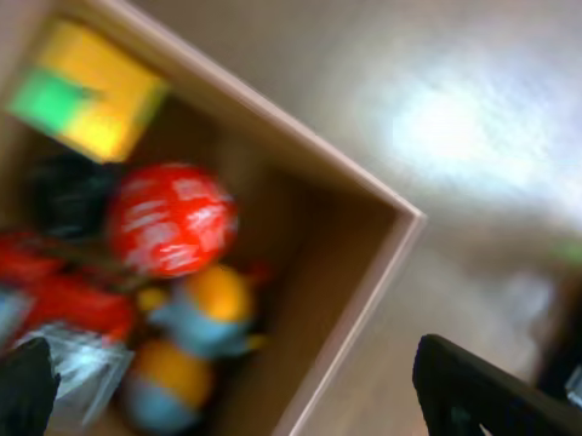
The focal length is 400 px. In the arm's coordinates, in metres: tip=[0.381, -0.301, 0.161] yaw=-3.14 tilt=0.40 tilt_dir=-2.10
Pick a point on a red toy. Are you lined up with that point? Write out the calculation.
Red toy: pixel (171, 223)
Spot straight below the gripper: (193, 263)
Gap right in the image ≈ -0.011 m
Gap up in the image ≈ 0.021 m
Image right, in the arm's axes = (cos(yaw), sin(yaw)) = (cos(-3.14), sin(-3.14)) = (-1.000, -0.002)
Image up, in the arm's axes = (-sin(yaw), cos(yaw)) = (0.002, -1.000)
Move = gap right * image right + gap up * image up = -0.011 * (-1.000, -0.002) + 0.021 * (0.002, -1.000) = (0.011, -0.021) m
Goal = tip + move = (0.381, -0.301) + (0.011, -0.021) = (0.392, -0.322) m
Distance to move = sqrt(0.011^2 + (-0.021)^2) = 0.024 m
Lined up (within 0.02 m)? 0.024 >= 0.02, so no
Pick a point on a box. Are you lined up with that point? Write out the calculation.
Box: pixel (330, 225)
Spot straight below the gripper: (193, 263)
Gap right in the image ≈ 0.089 m
Gap up in the image ≈ 0.014 m
Image right, in the arm's axes = (cos(yaw), sin(yaw)) = (cos(-3.14), sin(-3.14)) = (-1.000, -0.002)
Image up, in the arm's axes = (-sin(yaw), cos(yaw)) = (0.002, -1.000)
Move = gap right * image right + gap up * image up = 0.089 * (-1.000, -0.002) + 0.014 * (0.002, -1.000) = (-0.089, -0.014) m
Goal = tip + move = (0.381, -0.301) + (-0.089, -0.014) = (0.292, -0.315) m
Distance to move = sqrt((-0.089)^2 + (-0.014)^2) = 0.090 m
Lined up (within 0.02 m)? 0.090 >= 0.02, so no
